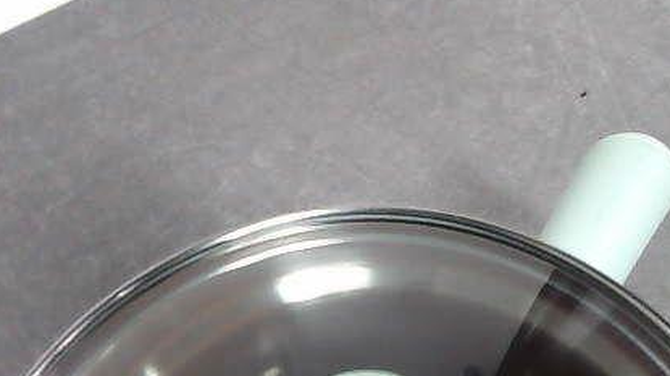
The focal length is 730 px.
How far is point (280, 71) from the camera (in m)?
0.434
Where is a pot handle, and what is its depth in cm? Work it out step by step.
Pixel: (614, 202)
Opposite edges: (574, 175), (660, 224)
Span in the image = √((660 - 574)² + (224 - 175)²) = 99 px
Actual span ≈ 3.2 cm
Distance from the camera = focal length · actual span / span in the image = 730 · 3.2 / 99 = 23.6 cm
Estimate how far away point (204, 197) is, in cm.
37.6
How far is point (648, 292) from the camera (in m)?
0.345
